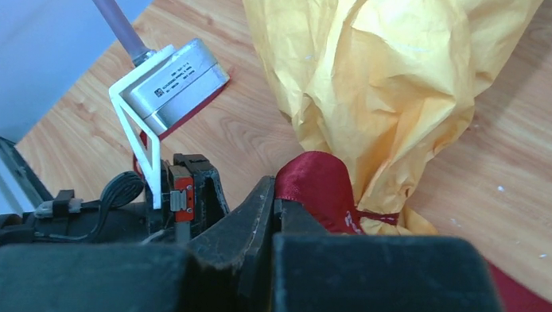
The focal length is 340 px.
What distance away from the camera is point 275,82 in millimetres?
224

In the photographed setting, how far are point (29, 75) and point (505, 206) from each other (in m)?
0.550

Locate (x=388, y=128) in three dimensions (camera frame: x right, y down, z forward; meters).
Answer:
(0.062, -0.015, 0.185)

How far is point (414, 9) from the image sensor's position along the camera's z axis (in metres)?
0.158

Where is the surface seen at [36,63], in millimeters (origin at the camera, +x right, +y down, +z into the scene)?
(-313, -122, 452)

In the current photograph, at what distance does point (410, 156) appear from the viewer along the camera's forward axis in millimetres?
190

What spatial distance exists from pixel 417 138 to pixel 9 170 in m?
0.448

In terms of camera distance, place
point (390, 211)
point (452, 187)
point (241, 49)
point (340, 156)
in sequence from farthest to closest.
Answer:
1. point (241, 49)
2. point (452, 187)
3. point (390, 211)
4. point (340, 156)

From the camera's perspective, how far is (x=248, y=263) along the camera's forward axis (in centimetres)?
6.5

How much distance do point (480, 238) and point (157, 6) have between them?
0.442m

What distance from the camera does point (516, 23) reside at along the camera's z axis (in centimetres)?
18.7

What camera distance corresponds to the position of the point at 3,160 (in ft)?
1.372

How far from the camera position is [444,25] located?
155mm

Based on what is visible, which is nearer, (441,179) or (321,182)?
(321,182)

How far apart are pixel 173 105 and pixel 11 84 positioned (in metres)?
0.428

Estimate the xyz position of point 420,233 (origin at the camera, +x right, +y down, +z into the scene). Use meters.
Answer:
(0.100, 0.053, 0.233)

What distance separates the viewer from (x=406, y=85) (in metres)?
0.170

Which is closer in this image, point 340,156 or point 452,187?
point 340,156

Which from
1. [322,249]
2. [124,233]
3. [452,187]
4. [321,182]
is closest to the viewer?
[322,249]

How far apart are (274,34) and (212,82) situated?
0.289 ft

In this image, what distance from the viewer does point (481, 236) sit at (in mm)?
224

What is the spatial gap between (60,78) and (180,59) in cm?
43.2

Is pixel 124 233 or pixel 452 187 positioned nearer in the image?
pixel 124 233
